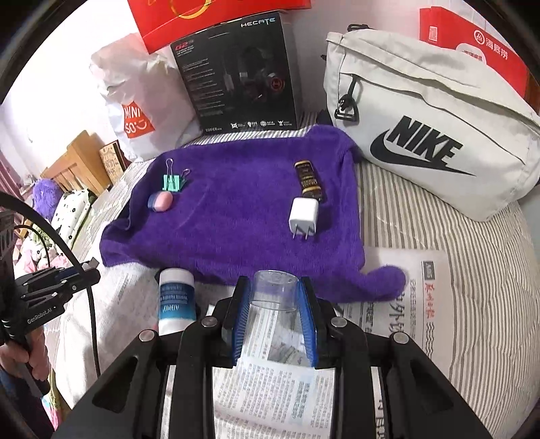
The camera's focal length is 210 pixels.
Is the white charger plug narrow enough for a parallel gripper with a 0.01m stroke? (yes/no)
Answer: No.
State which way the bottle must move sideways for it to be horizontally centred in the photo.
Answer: Right.
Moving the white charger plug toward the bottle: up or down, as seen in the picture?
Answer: Down.
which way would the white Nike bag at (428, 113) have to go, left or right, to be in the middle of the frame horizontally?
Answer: Left.
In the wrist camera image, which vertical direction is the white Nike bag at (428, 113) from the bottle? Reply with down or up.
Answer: Up.
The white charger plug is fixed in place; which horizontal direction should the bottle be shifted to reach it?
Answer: Right.
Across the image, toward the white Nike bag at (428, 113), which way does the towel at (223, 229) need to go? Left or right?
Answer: Right.
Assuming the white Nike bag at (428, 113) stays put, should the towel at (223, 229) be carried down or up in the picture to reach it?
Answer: Up.
